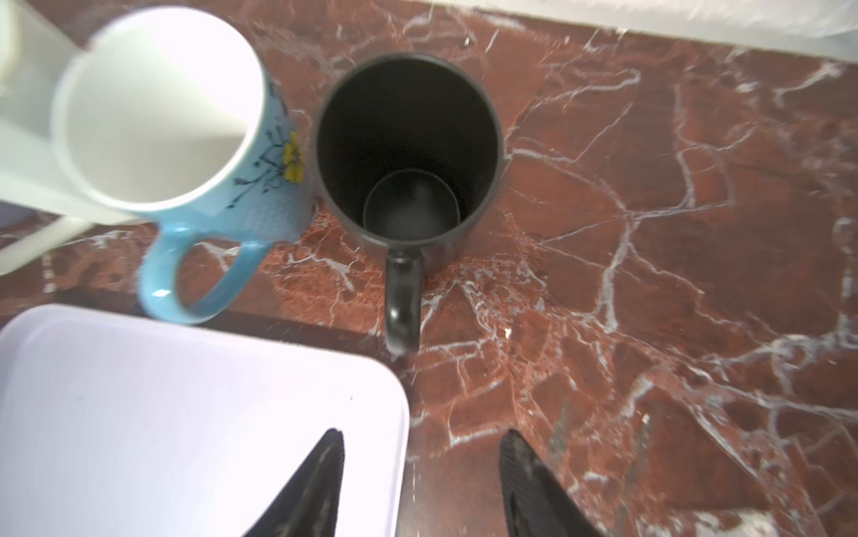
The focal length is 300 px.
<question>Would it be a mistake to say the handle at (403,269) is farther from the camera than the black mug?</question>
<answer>yes</answer>
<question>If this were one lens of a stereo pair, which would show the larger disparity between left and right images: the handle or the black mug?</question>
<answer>the handle</answer>
